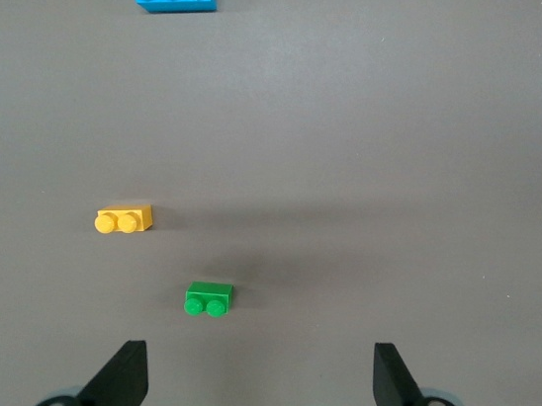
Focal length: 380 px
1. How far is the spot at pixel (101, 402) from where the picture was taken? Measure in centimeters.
11.6 centimeters
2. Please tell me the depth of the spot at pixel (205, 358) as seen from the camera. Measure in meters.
0.623 meters
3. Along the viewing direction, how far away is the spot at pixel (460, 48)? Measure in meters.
0.512 meters
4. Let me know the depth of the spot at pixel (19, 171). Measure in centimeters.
56.9 centimeters
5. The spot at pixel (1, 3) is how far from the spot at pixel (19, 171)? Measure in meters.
0.224 meters
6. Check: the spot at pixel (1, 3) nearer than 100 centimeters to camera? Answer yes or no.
yes
